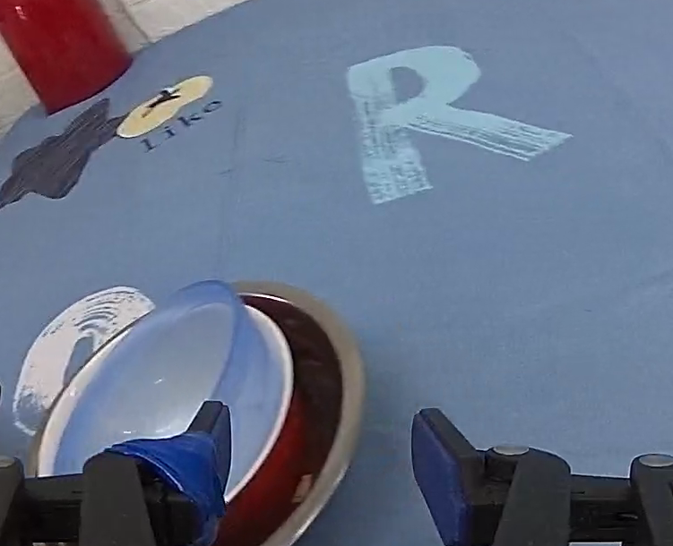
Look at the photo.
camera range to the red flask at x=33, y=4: 0.723 meters.
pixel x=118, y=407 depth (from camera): 0.228 meters.
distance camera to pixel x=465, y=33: 0.497 meters.
